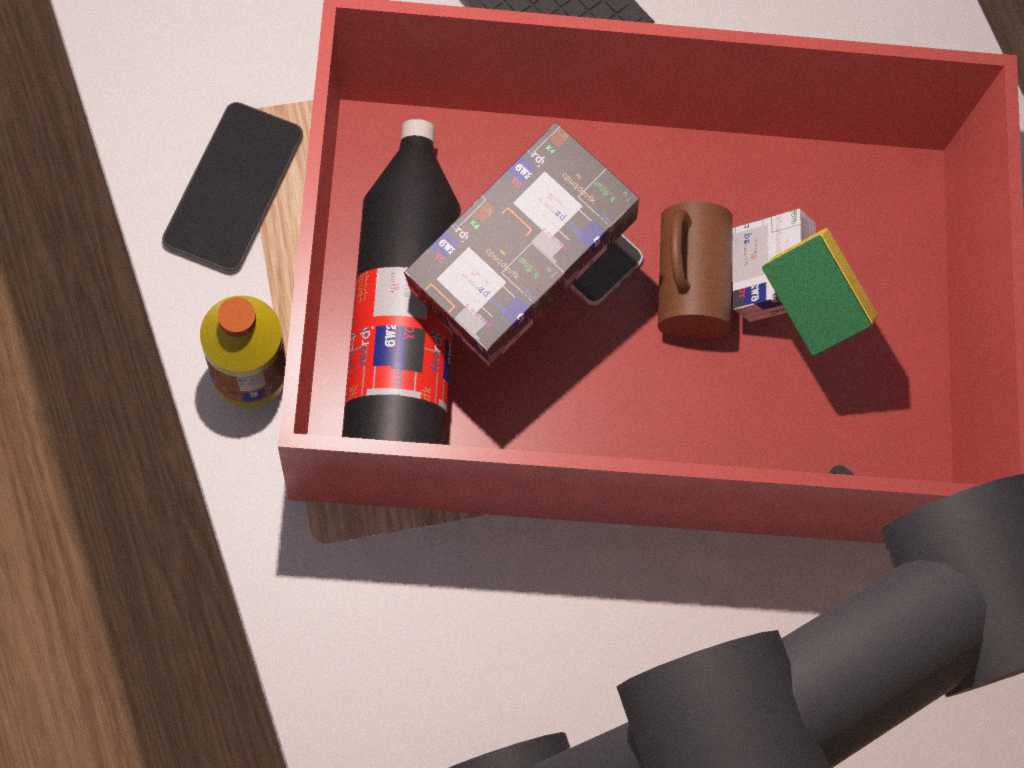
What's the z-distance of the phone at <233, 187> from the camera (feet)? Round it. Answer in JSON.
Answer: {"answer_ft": 5}
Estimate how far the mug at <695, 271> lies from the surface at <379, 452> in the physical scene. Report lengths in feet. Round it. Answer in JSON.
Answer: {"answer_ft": 1}
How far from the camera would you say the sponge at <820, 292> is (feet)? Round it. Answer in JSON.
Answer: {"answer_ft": 5}
